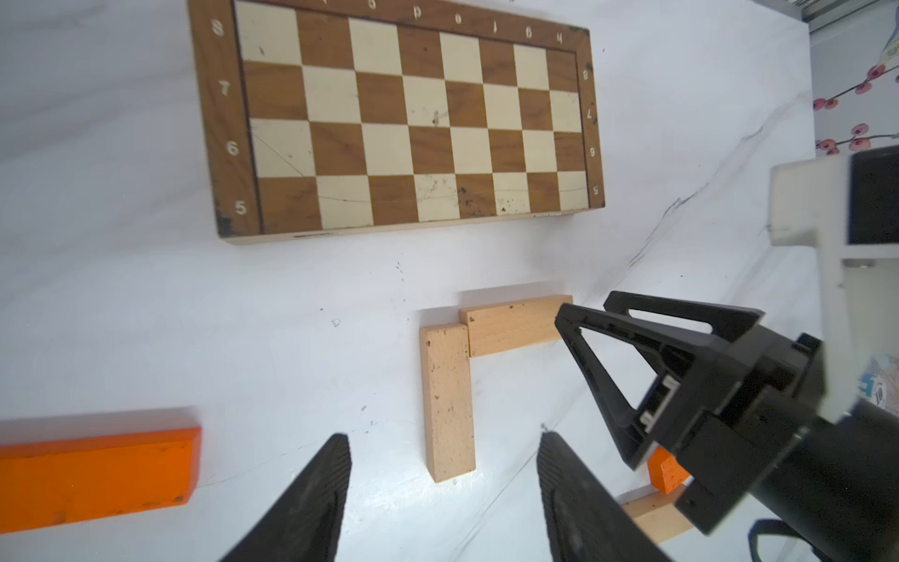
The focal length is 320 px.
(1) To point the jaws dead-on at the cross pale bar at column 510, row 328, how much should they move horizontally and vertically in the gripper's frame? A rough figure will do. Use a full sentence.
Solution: To line the gripper up with the cross pale bar at column 510, row 328 in its own frame, it should move 0.04 m right and 0.04 m down.
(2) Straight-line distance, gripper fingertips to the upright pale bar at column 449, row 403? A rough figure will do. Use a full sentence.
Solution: The gap from the gripper tips to the upright pale bar at column 449, row 403 is around 0.11 m.
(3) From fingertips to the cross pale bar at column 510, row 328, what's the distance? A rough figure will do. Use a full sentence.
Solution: The cross pale bar at column 510, row 328 sits 0.13 m from the gripper's fingertips.
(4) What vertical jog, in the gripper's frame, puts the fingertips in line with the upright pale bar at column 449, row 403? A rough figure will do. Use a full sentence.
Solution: The gripper's vertical error to the upright pale bar at column 449, row 403, expressed in its own frame, is 0.07 m down.
